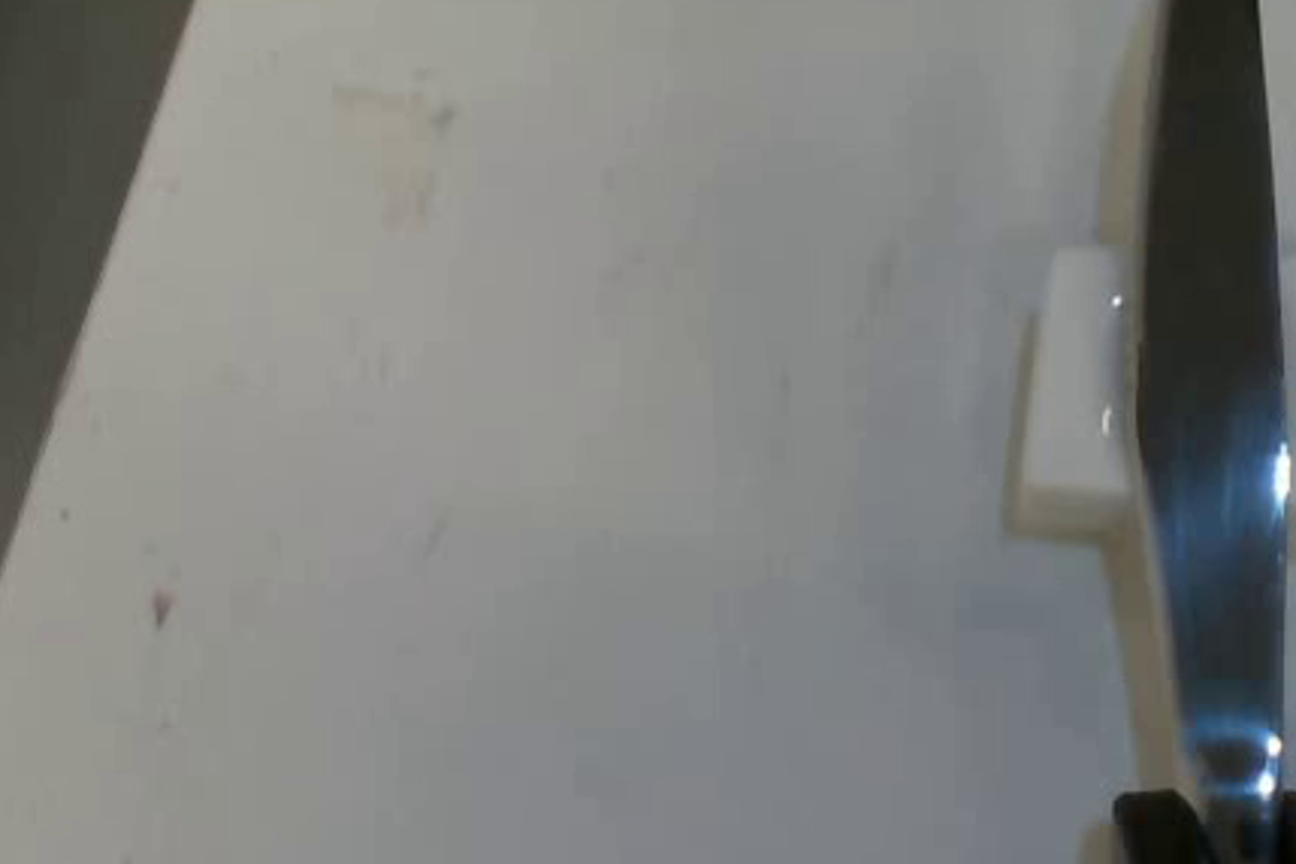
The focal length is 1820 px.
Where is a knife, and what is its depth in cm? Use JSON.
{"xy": [1209, 376], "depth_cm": 17.6}
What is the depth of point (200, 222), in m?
0.265
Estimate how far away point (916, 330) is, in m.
0.241
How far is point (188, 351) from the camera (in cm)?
25.9
